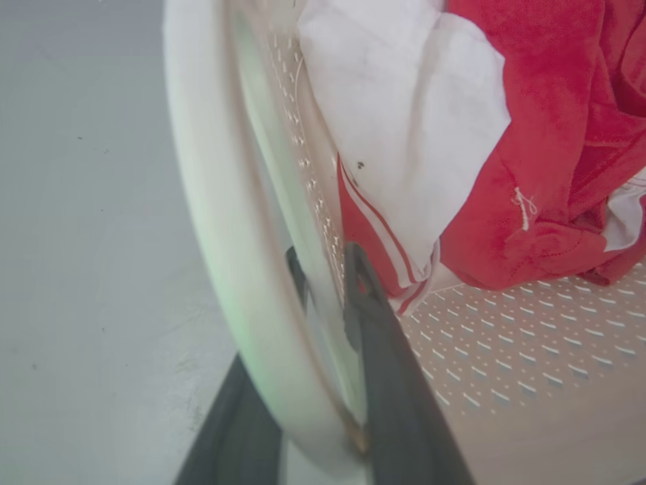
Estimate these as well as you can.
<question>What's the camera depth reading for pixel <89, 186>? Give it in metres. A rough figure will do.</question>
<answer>0.24 m</answer>
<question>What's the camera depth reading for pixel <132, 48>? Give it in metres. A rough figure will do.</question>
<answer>0.23 m</answer>
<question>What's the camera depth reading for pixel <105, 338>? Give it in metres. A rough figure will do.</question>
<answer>0.24 m</answer>
